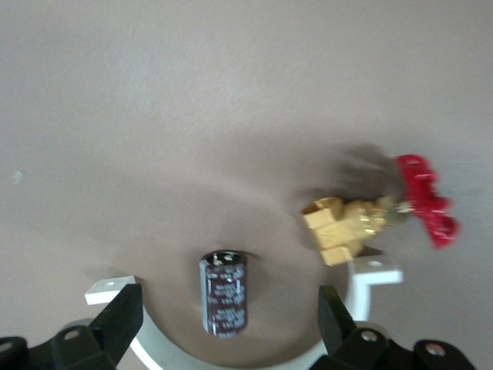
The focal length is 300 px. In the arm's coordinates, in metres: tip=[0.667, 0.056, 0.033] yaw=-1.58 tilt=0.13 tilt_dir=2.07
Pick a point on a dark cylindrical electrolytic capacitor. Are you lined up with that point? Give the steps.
Dark cylindrical electrolytic capacitor: pixel (223, 267)
Where the gripper would land: (234, 289)
Offset right in the picture ≈ -0.006 m
Offset up in the picture ≈ 0.013 m
Picture right, in the arm's axes = (cos(yaw), sin(yaw)) = (cos(-1.58), sin(-1.58)) = (-0.009, -1.000)
Picture up, in the arm's axes = (-sin(yaw), cos(yaw)) = (1.000, -0.009)
Move = offset right * picture right + offset up * picture up = -0.006 * (-0.009, -1.000) + 0.013 * (1.000, -0.009) = (0.013, 0.006) m
Goal = tip + move = (0.667, 0.056) + (0.013, 0.006) = (0.680, 0.062) m
Length of the move = sqrt(0.013^2 + 0.006^2) = 0.014 m
Lined up (within 0.02 m)? 0.014 < 0.02, so yes
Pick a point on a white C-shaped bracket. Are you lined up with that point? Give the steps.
White C-shaped bracket: pixel (156, 351)
Where the gripper would land: (234, 289)
Offset right in the picture ≈ -0.059 m
Offset up in the picture ≈ -0.055 m
Picture right, in the arm's axes = (cos(yaw), sin(yaw)) = (cos(-1.58), sin(-1.58)) = (-0.009, -1.000)
Picture up, in the arm's axes = (-sin(yaw), cos(yaw)) = (1.000, -0.009)
Move = offset right * picture right + offset up * picture up = -0.059 * (-0.009, -1.000) + (-0.055) * (1.000, -0.009) = (-0.054, 0.059) m
Goal = tip + move = (0.667, 0.056) + (-0.054, 0.059) = (0.613, 0.115) m
Length of the move = sqrt((-0.054)^2 + 0.059^2) = 0.080 m
Lined up (within 0.02 m)? 0.080 >= 0.02, so no
